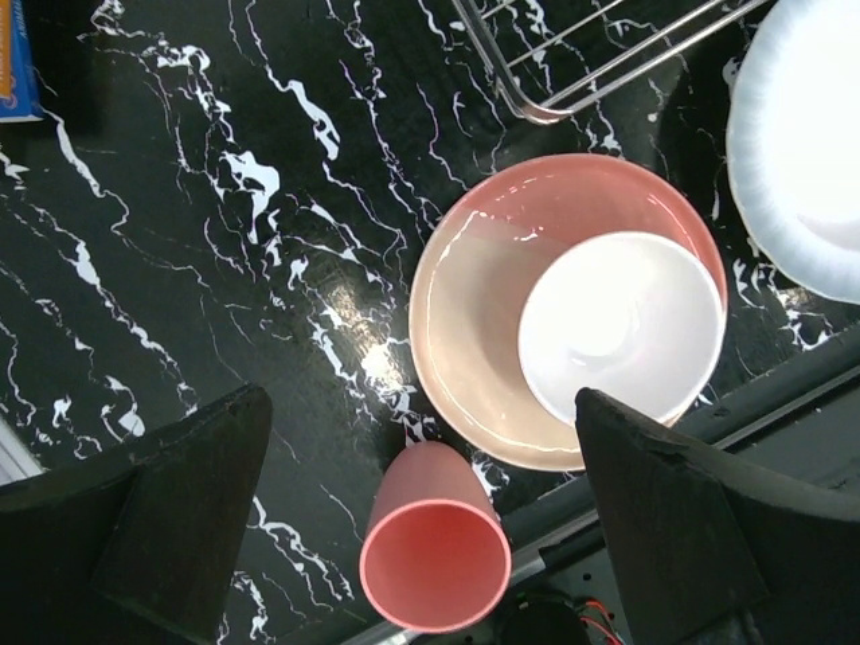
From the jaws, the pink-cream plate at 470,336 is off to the right as seen in the photo.
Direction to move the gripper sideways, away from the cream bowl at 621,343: left.
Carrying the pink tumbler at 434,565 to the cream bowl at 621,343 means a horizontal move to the right in the frame.
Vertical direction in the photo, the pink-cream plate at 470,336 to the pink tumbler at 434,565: down.
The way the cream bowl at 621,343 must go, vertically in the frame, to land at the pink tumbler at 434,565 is down.
